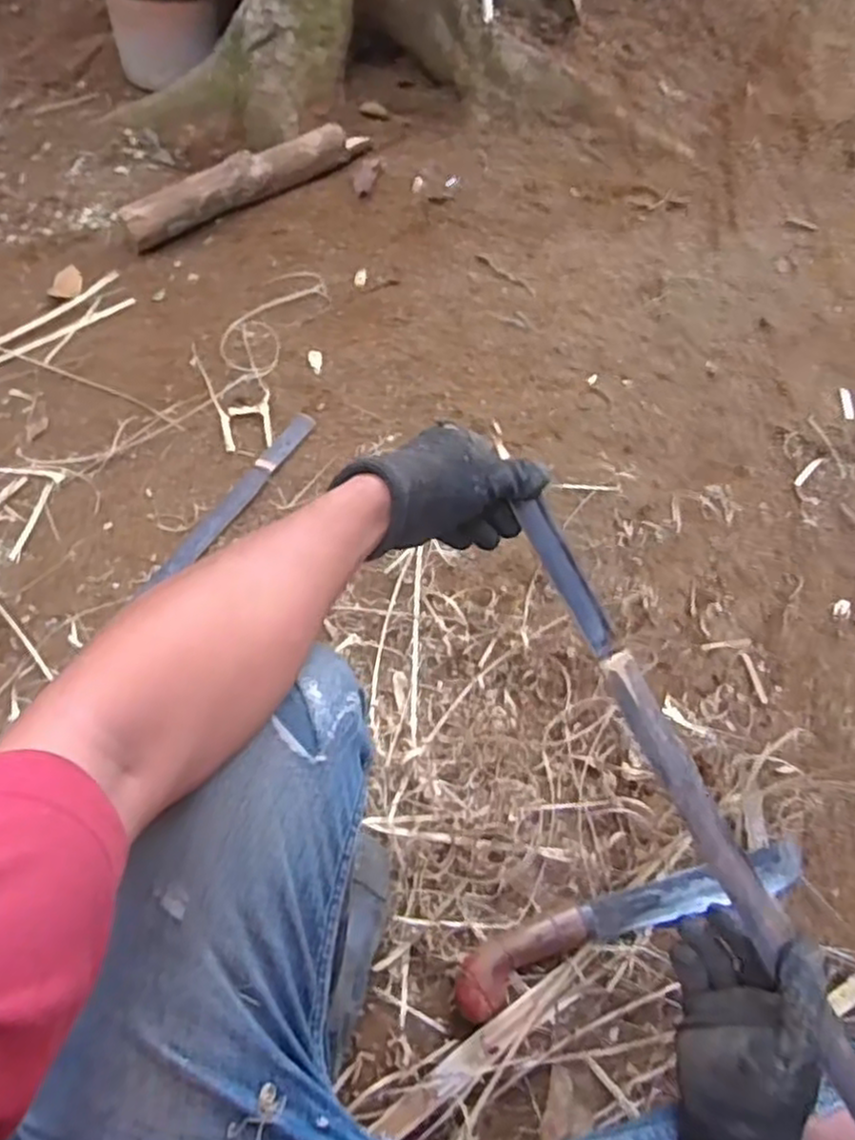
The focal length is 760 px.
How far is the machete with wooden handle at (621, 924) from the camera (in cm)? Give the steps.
Opposite edges: (454, 996), (797, 848)
True size ≈ 33.5 cm
Size in pixels = √((797 − 454)² + (996 − 848)²) = 374 px
Distance from the camera = focal length × true size ÷ size in pixels = 760 × 33.5 ÷ 374 = 68.1 cm
